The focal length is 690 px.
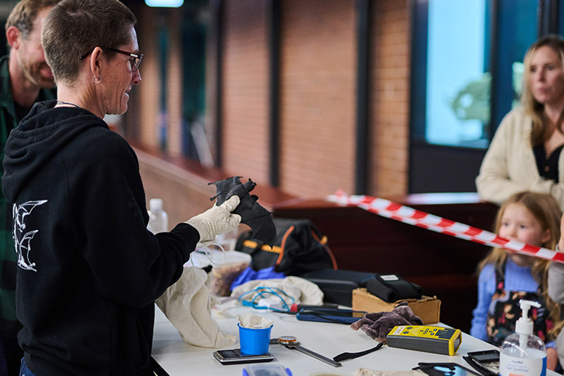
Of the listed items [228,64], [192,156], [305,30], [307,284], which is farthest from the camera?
[192,156]

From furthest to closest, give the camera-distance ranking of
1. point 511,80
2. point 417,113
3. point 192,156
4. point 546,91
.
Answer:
point 192,156
point 417,113
point 511,80
point 546,91

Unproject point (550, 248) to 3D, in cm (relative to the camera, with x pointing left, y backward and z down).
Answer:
(-110, -284, 25)

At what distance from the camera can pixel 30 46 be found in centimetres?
221

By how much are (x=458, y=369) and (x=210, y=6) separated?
9880mm

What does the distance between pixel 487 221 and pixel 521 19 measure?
5.24ft

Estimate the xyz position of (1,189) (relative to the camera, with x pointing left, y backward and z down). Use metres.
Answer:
(0.89, -2.17, 0.00)

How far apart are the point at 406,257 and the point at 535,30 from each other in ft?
6.13

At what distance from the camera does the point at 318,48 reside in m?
7.23

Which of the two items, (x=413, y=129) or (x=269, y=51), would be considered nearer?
(x=413, y=129)

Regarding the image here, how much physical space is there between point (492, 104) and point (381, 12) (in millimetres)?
1632

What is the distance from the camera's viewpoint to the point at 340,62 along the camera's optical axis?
6.74 metres

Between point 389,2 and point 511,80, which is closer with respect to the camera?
point 511,80

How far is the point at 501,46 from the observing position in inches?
188

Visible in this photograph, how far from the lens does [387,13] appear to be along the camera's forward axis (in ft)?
19.4

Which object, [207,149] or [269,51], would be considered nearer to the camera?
[269,51]

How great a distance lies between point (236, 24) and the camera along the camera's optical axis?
388 inches

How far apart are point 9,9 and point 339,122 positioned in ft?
35.0

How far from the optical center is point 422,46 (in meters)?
5.52

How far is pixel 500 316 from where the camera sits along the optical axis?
2.73 meters

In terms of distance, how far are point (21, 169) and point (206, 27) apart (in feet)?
33.4

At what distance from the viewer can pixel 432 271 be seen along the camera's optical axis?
374cm

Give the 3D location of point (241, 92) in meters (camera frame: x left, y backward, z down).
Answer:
(0.57, -9.68, -1.35)
